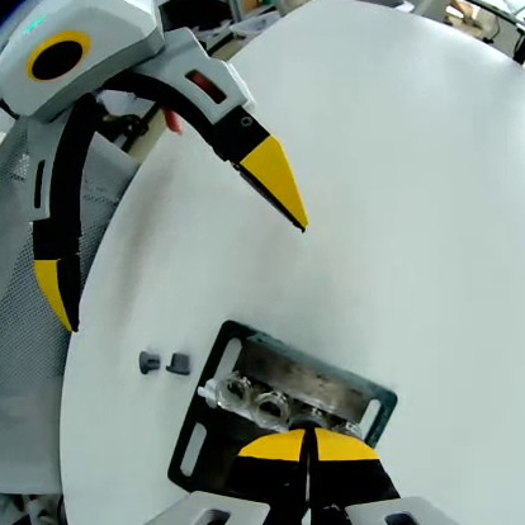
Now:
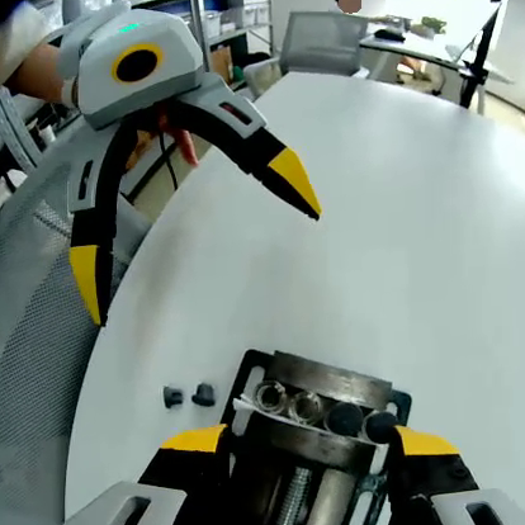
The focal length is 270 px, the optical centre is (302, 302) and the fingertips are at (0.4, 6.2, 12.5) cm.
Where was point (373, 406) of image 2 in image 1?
[346, 416]
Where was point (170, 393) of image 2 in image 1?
[146, 359]
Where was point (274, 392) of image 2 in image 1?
[240, 387]
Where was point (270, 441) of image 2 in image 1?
[228, 433]
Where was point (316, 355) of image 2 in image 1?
[303, 340]
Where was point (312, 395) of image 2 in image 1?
[280, 396]
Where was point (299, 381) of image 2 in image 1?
[270, 377]
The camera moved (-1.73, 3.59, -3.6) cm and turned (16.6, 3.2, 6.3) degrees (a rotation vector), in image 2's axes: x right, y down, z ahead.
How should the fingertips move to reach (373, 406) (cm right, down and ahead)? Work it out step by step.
In image 1: (346, 416)
Lens distortion: small
With the camera's turn undone = (346, 416) rotated by (-16.6, -3.2, -6.3) degrees = (357, 516)
Disparity in y = 516 − 406 = 110 px
Pixels from centre = 516 − 302 = 214 px
Depth = (focal length × move down − pixels from centre × move ahead) / disparity = (270 × 3.59 − 214 × (-3.6)) / 110 = (969.3 − (-770.4)) / 110 = 1739.7 / 110 = 15.8 cm
Right of the camera ≈ 4.5 cm
Down from the camera ≈ 6.6 cm
Offset = (right, down, depth) − fingertips = (4.5, 6.6, 15.8) − (0.4, 6.2, 12.5) = (4.1, 0.4, 3.3) cm
Between the fingers? no
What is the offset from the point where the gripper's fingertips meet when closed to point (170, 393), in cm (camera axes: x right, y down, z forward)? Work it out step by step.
In image 1: (146, 359)
Lens distortion: large, but it has little effect on this depth
With the camera's turn undone = (146, 359) rotated by (-16.6, -3.2, -6.3) degrees = (117, 474)
Disparity in y = 474 − 393 = 81 px
Pixels from centre = 474 − 302 = 172 px
Depth = (focal length × move down − pixels from centre × move ahead) / disparity = (270 × 3.59 − 172 × (-3.6)) / 81 = (969.3 − (-619.2)) / 81 = 1588.5 / 81 = 19.6 cm
Right of the camera ≈ -10.9 cm
Down from the camera ≈ 7.5 cm
Offset = (right, down, depth) − fingertips = (-10.9, 7.5, 19.6) − (0.4, 6.2, 12.5) = (-11.3, 1.3, 7.1) cm
Between the fingers? no
